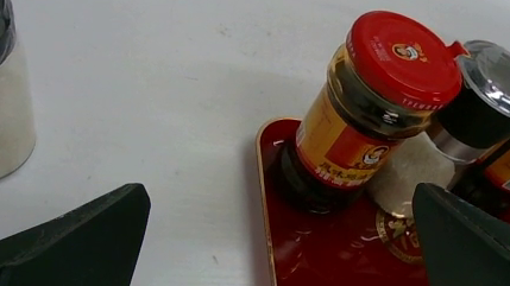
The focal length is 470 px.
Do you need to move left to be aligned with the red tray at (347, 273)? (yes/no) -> No.
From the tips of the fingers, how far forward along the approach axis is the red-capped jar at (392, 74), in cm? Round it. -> About 9 centimeters.
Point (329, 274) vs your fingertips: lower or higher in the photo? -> Point (329, 274) is lower in the photo.
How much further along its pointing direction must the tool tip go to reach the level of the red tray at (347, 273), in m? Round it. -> Looks like 0.05 meters.
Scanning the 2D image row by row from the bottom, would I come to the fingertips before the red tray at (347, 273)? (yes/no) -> No.
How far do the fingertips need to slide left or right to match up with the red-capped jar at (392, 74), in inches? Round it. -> My estimate is 2 inches to the right.
